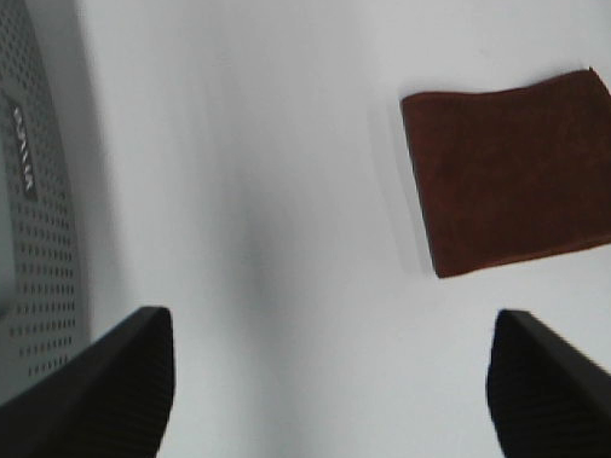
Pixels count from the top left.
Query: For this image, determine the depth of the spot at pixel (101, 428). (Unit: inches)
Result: 3.5in
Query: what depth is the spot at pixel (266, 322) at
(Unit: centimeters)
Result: 43.4cm
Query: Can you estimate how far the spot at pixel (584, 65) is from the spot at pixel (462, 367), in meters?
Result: 0.264m
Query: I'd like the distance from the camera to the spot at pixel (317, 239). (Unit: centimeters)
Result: 44.3cm
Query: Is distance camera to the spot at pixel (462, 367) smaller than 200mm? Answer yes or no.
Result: no
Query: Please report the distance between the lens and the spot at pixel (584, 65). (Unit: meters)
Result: 0.477m
